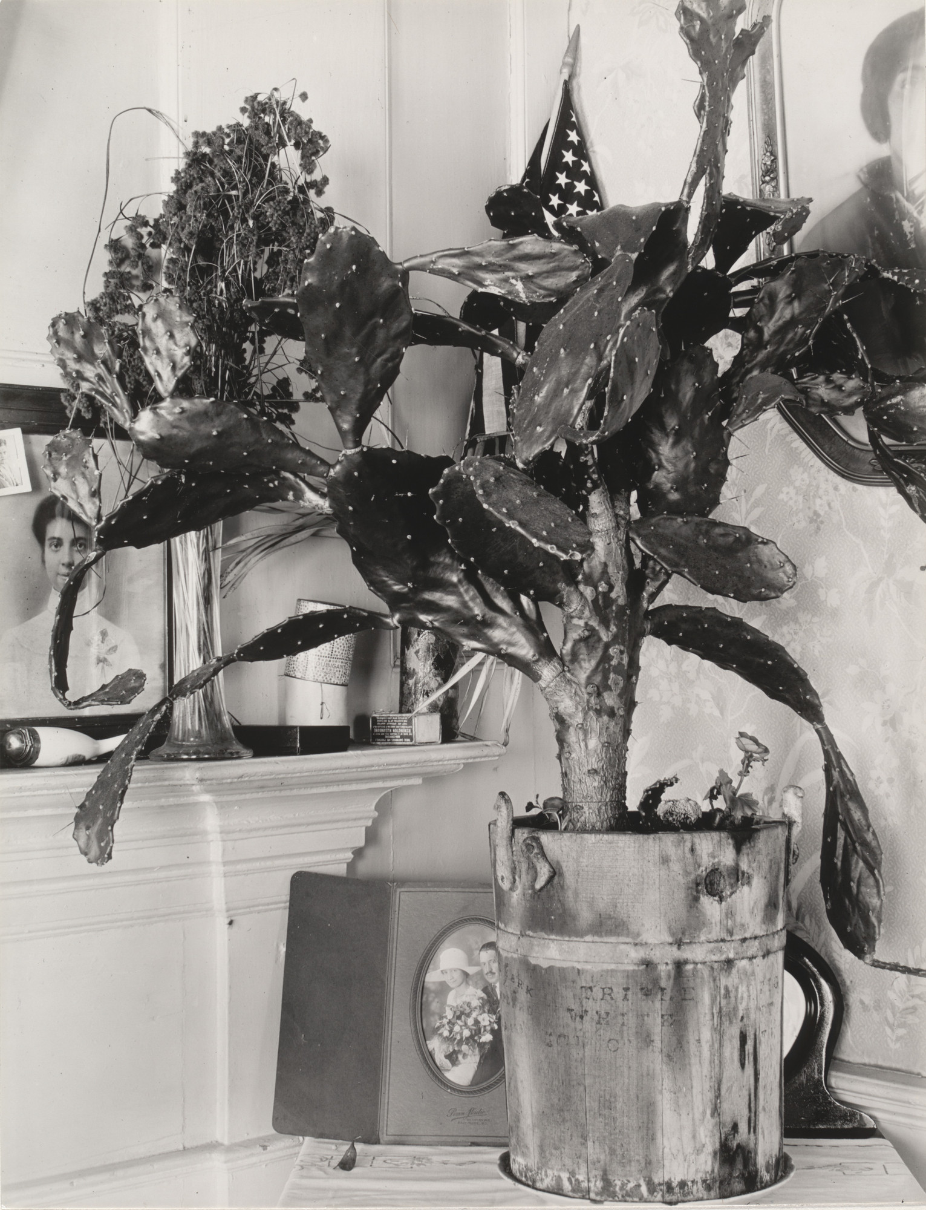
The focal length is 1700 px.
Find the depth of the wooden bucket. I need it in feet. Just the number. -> 4.5
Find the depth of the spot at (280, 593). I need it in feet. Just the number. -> 5.8
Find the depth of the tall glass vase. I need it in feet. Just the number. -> 5.4
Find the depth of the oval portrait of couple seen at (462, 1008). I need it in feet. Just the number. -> 5.5
